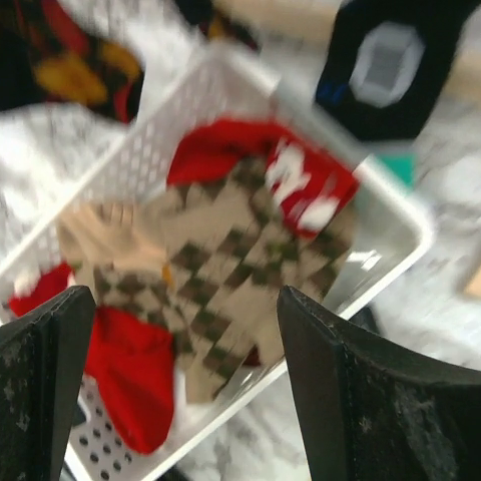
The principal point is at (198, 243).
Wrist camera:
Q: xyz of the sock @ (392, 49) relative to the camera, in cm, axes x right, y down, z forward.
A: (14.1, -14.1, 28.2)
